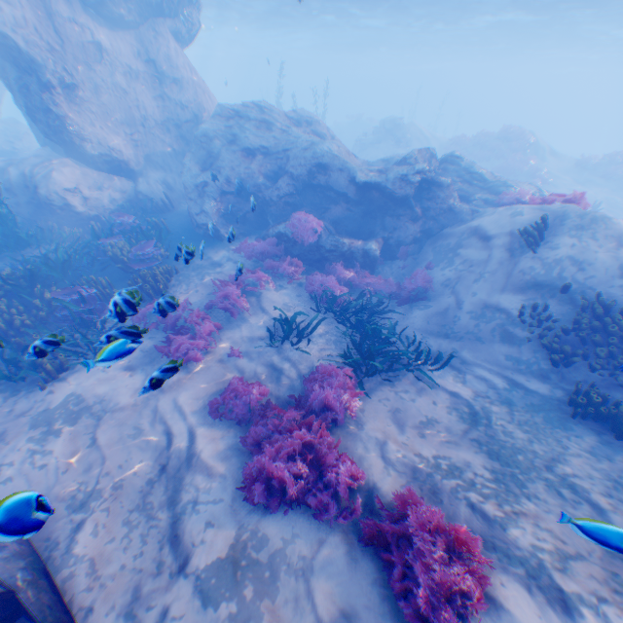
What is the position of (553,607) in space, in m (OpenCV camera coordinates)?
(2.77, 3.39, 3.56)

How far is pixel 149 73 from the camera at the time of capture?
15086mm

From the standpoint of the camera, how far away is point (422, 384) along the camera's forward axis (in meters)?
7.67

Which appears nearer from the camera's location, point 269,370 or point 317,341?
point 269,370

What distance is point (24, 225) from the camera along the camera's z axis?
11.8 metres

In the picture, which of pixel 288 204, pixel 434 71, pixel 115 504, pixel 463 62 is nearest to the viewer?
pixel 115 504

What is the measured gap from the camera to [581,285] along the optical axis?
8258mm

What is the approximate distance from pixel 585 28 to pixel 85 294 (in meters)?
49.4

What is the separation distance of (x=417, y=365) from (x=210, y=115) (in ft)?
54.6

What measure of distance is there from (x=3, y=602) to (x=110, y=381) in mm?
4409

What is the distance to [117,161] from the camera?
13750 mm

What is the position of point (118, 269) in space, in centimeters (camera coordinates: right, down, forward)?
(-686, -150, 1105)

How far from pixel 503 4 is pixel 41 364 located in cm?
3834

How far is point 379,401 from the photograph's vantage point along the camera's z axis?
23.6ft

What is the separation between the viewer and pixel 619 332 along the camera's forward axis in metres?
7.19

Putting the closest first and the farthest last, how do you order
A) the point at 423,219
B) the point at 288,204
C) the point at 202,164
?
the point at 423,219, the point at 288,204, the point at 202,164

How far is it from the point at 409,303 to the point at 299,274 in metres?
4.03

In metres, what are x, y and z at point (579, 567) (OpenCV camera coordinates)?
(3.43, 3.26, 3.98)

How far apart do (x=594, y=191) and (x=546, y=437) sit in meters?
25.9

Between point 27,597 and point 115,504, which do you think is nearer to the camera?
point 27,597

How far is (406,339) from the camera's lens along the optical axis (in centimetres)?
920

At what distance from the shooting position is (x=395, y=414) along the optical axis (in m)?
6.89

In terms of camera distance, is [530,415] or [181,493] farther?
[530,415]
